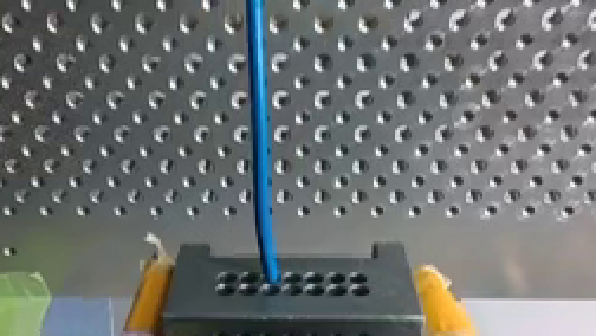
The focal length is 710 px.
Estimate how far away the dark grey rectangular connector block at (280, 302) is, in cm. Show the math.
Physical size ≈ 3.9 cm
Opposite edges: (166, 302), (417, 302)
Size in the image = 417 − 166 = 251 px
Depth = focal length × physical size ÷ size in the image = 710 × 3.9 ÷ 251 = 11.0 cm
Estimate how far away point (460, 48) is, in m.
0.31
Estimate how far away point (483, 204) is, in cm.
36.6
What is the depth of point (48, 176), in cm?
36.5
